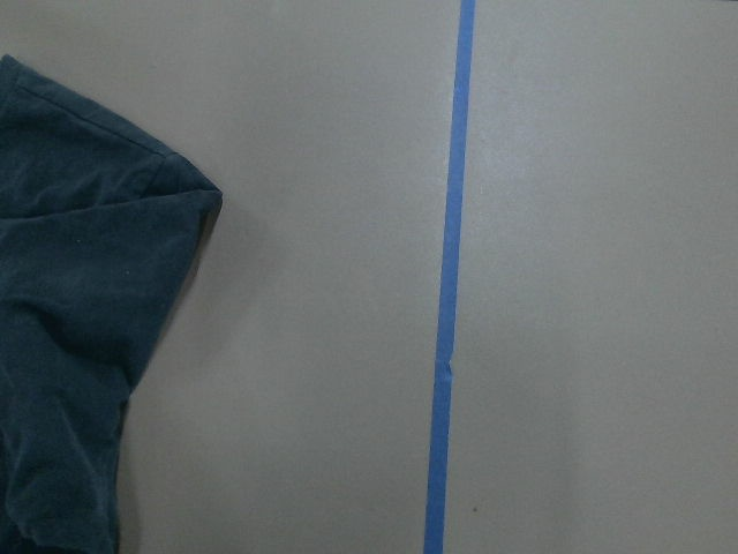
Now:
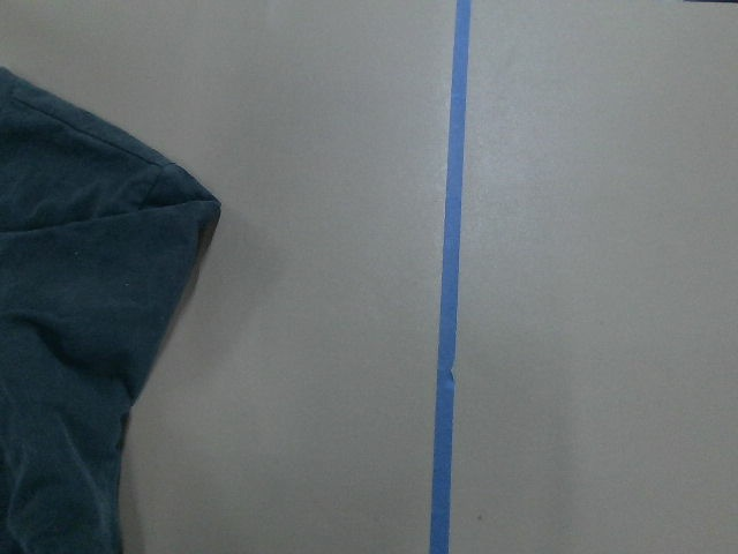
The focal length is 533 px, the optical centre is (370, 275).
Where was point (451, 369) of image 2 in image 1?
[449, 362]
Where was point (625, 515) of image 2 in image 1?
[620, 509]
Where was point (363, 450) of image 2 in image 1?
[360, 441]
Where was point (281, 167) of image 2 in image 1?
[283, 159]
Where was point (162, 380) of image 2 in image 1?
[161, 368]
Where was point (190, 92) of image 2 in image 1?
[194, 83]
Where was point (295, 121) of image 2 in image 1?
[298, 113]
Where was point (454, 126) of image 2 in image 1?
[457, 120]
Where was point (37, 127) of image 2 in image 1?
[41, 115]
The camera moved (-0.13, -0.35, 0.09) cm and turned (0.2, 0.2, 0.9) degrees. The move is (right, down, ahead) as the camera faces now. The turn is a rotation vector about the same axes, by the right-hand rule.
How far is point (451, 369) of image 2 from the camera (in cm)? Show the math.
Same point in image 1: (449, 362)
Lens distortion: small
Without the rotation = (449, 362) rotated by (-0.2, -0.2, -0.9) degrees = (449, 363)
Disparity in y = 363 - 369 = -6 px, too small to triangulate
Depth ≈ 30.5 cm
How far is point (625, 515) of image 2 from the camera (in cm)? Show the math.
Same point in image 1: (620, 509)
Lens distortion: small
Without the rotation = (620, 509) rotated by (-0.2, -0.2, -0.9) degrees = (622, 507)
Disparity in y = 507 - 515 = -8 px, too small to triangulate
Depth ≈ 28.0 cm
